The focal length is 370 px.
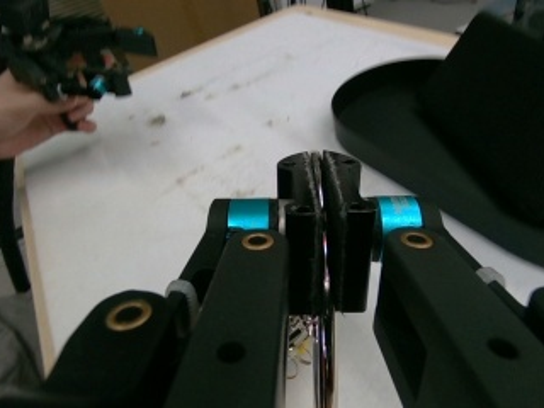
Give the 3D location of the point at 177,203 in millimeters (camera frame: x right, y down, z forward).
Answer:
(-86, -1, 344)

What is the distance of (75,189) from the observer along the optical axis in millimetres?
400

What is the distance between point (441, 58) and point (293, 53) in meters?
0.24

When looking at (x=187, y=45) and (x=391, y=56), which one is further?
(x=187, y=45)

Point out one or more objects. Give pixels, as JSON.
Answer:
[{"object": "ring", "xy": [322, 357]}]

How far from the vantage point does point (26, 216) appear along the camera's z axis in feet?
1.26

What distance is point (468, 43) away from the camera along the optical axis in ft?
1.04

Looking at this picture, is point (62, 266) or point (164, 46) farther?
point (164, 46)

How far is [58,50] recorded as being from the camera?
1.202 feet

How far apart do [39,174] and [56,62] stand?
15.9 cm

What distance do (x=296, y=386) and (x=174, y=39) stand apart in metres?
1.92

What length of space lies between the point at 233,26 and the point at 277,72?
1.61 metres

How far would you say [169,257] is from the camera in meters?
0.29

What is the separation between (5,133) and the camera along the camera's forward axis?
14.92 inches

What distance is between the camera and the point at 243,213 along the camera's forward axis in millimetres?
92

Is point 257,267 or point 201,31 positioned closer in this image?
point 257,267

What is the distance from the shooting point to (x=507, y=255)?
22.9 cm

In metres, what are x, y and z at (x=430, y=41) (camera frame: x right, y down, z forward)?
(0.209, -0.214, 0.476)
